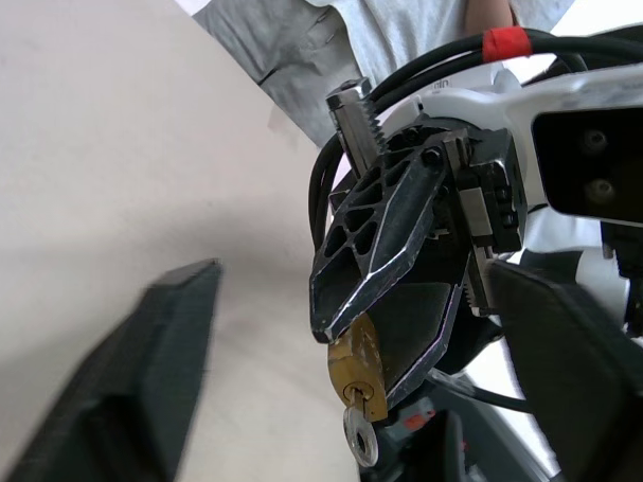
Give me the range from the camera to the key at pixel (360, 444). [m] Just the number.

0.108

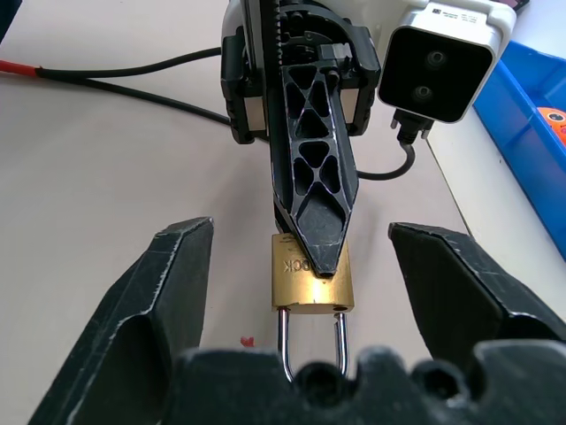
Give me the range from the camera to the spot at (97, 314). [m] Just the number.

0.061

